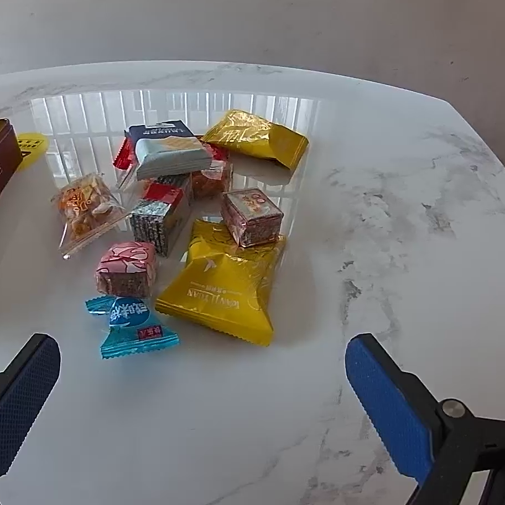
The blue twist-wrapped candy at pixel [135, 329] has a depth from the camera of 0.184 meters.
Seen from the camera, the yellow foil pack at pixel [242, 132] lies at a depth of 0.333 meters.
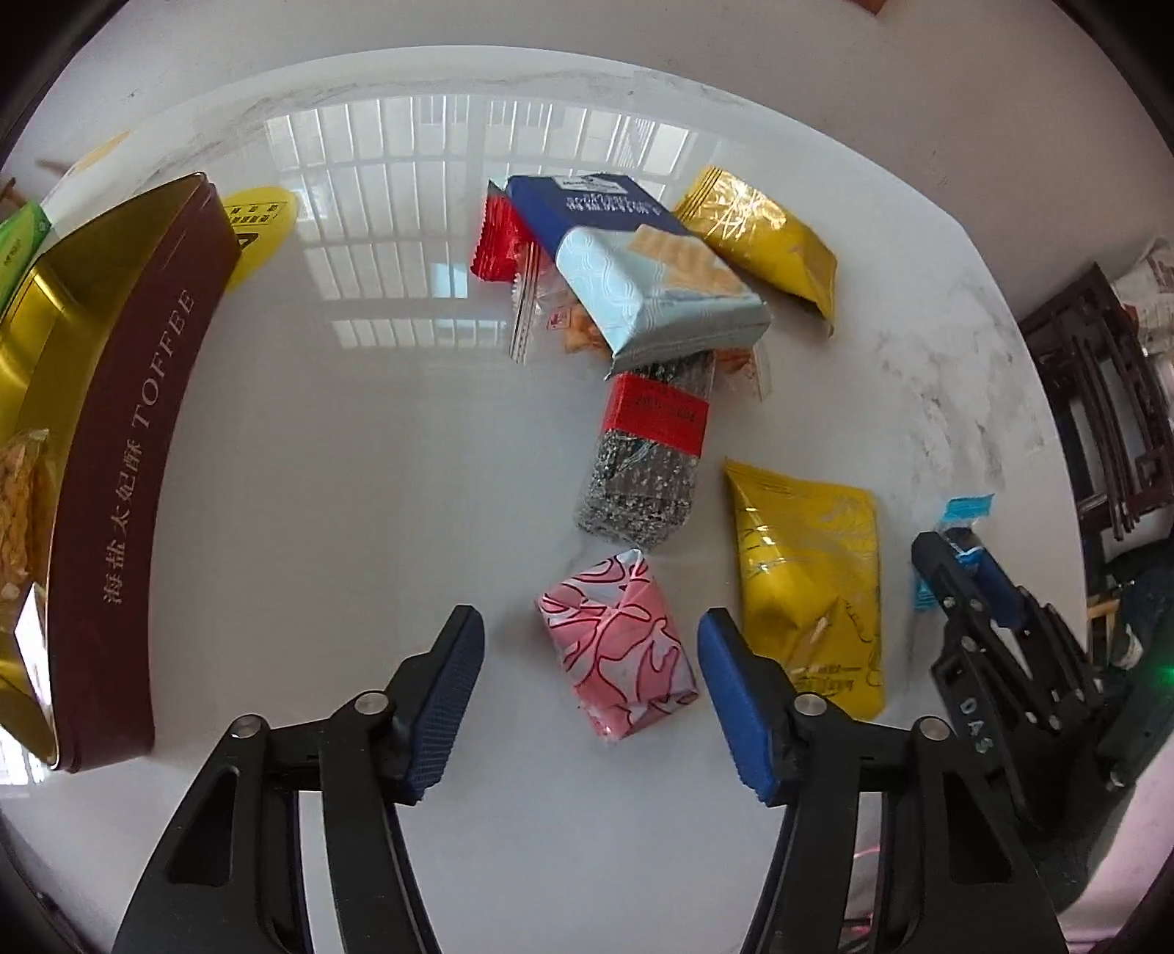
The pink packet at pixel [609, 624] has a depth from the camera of 0.109 meters.
